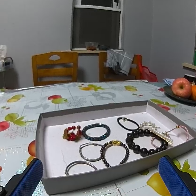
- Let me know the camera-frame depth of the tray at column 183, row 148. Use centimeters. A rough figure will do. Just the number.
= 22
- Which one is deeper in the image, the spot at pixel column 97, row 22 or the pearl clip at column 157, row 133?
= spot at pixel column 97, row 22
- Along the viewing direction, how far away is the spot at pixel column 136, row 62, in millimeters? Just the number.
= 1342
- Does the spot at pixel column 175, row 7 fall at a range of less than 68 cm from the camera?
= no
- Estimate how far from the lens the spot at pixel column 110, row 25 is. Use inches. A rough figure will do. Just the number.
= 57
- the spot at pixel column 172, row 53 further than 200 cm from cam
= no
